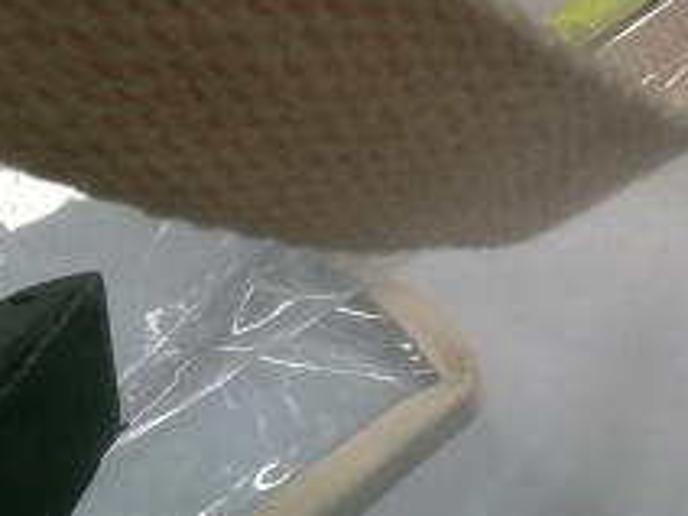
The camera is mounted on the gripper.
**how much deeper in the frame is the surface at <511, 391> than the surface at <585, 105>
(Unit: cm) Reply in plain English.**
Taking the surface at <585, 105> as the reference, the surface at <511, 391> is farther away by 12.7 cm.

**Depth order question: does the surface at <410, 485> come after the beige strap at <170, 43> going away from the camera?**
yes

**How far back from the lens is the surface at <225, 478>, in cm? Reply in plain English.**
In camera coordinates, the surface at <225, 478> has a depth of 15.0 cm.

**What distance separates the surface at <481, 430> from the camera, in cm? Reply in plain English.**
The camera depth at the surface at <481, 430> is 17.0 cm.

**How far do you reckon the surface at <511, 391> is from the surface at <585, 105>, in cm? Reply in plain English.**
The distance from the surface at <511, 391> to the surface at <585, 105> is 13.7 cm.

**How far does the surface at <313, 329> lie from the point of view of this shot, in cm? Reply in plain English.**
Seen from the camera, the surface at <313, 329> lies at a depth of 17.9 cm.

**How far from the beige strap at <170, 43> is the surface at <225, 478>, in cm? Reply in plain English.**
Straight-line distance, the surface at <225, 478> to the beige strap at <170, 43>: 12.5 cm.

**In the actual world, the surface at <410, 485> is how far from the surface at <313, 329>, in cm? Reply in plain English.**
distance from the surface at <410, 485> to the surface at <313, 329> is roughly 4.6 cm

